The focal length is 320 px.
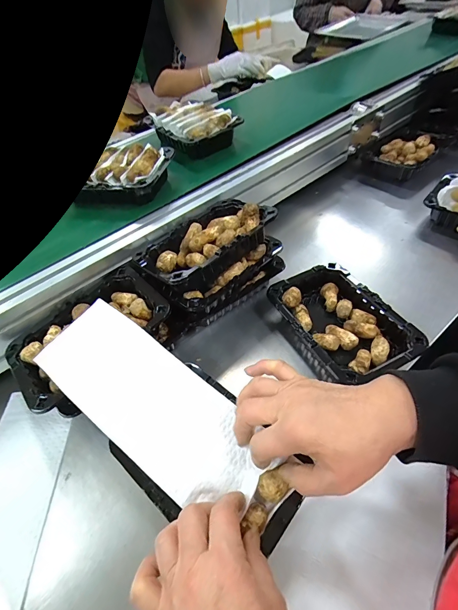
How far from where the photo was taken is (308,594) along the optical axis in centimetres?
27.3

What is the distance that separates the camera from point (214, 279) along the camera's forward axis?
1.506 feet

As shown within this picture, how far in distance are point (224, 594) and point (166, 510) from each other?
10.6 cm

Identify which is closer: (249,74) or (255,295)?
(255,295)

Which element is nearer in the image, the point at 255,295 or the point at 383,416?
the point at 383,416

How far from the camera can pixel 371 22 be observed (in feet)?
4.214

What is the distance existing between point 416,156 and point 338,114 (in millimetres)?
199

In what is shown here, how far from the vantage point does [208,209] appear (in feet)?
1.624

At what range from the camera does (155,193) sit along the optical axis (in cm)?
48.9

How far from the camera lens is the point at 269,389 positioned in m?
0.289

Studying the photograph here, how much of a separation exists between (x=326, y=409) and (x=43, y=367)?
30.8cm

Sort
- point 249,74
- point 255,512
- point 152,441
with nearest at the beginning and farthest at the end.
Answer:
1. point 255,512
2. point 152,441
3. point 249,74

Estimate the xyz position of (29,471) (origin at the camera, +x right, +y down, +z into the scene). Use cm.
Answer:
(-23.2, 19.3, 36.6)

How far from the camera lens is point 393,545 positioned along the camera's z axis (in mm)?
289

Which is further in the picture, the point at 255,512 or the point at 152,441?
the point at 152,441

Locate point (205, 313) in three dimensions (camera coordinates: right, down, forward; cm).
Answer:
(-3.3, 1.2, 44.3)

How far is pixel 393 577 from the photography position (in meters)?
0.270

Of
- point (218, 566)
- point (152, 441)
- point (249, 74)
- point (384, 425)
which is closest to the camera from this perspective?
point (218, 566)

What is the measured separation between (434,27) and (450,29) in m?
0.067

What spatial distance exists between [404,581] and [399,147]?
31.06 inches

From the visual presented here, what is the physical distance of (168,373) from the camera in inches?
13.99

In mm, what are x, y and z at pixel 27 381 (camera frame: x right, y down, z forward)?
(-232, 88, 364)

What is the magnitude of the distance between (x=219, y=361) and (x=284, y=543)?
8.33 inches
